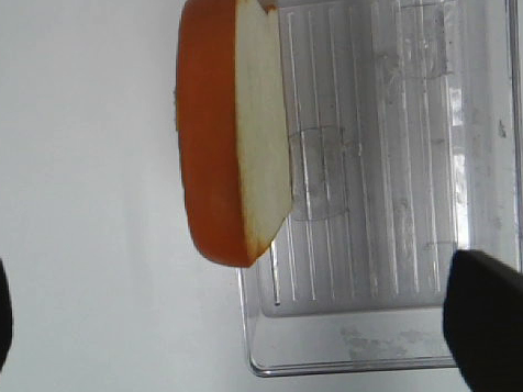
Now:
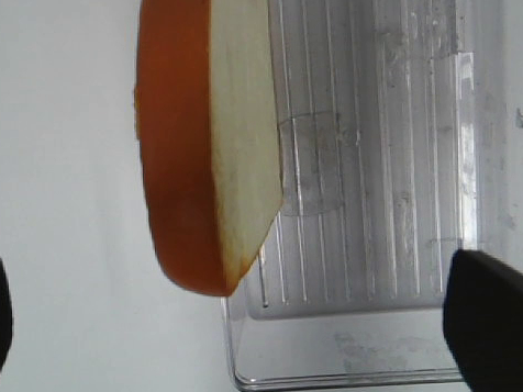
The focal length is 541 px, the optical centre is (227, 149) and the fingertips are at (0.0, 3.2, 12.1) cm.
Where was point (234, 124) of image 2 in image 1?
[253, 126]
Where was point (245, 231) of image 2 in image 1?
[261, 217]
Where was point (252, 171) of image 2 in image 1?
[267, 169]
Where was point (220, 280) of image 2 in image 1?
[242, 250]
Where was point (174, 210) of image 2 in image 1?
[205, 187]
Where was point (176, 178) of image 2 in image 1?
[208, 162]
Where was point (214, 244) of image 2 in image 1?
[238, 217]
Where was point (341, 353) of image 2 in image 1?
[347, 344]
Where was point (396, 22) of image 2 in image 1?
[392, 47]
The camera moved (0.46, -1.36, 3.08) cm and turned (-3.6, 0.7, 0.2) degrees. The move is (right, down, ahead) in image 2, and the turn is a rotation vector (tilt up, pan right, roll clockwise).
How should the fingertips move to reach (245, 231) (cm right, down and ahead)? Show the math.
Same point in image 1: (261, 217)
Lens distortion: small
With the camera's turn undone = (261, 217) rotated by (3.6, -0.7, -0.2) degrees = (254, 183)
Shift in y = 183 - 231 = -48 px
Pixels from centre = 183 - 149 = 34 px
Depth = (focal length × move down - pixels from centre × move ahead) / shift = (541 × (-1.36) - 34 × 3.08) / (-48) = (-735.76 - 104.72) / (-48) = -840.48 / (-48) = 17.5 cm
Right of the camera = (x - centre x) × depth / focal length = (245 - 227) × 17.5 / 541 = 0.6 cm
Down from the camera = (y - centre y) × depth / focal length = (231 - 149) × 17.5 / 541 = 2.7 cm
Offset = (right, down, depth) - fingertips = (0.6, 2.7, 17.5) - (0.0, 3.2, 12.1) = (0.6, -0.5, 5.4) cm
Would the fingertips close on that exact spot? no
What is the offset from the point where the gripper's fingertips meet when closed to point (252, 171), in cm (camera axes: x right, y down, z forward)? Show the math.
Same point in image 1: (267, 169)
Lens distortion: small
With the camera's turn undone = (267, 169) rotated by (3.6, -0.7, -0.2) degrees = (260, 135)
Shift in y = 135 - 171 = -36 px
Pixels from centre = 135 - 149 = -14 px
Depth = (focal length × move down - pixels from centre × move ahead) / shift = (541 × (-1.36) - (-14) × 3.08) / (-36) = (-735.76 - (-43.12)) / (-36) = -692.64 / (-36) = 19.2 cm
Right of the camera = (x - centre x) × depth / focal length = (252 - 227) × 19.2 / 541 = 0.9 cm
Down from the camera = (y - centre y) × depth / focal length = (171 - 149) × 19.2 / 541 = 0.8 cm
Offset = (right, down, depth) - fingertips = (0.9, 0.8, 19.2) - (0.0, 3.2, 12.1) = (0.9, -2.4, 7.1) cm
Would the fingertips close on that exact spot? no
